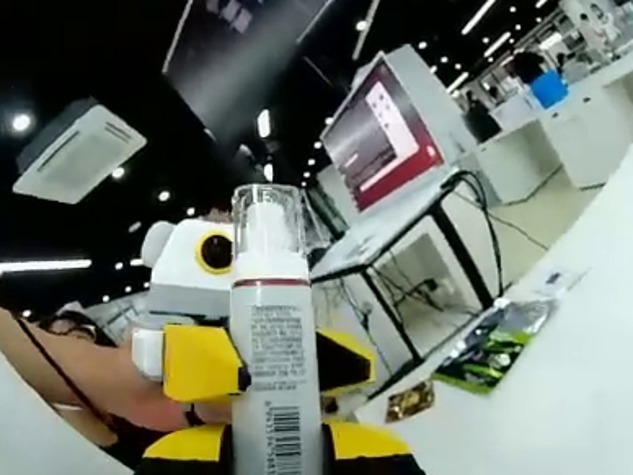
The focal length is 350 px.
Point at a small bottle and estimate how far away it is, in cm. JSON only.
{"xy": [278, 426], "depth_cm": 9.7}
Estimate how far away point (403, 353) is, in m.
1.80
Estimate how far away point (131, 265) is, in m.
5.27
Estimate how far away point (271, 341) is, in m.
0.10
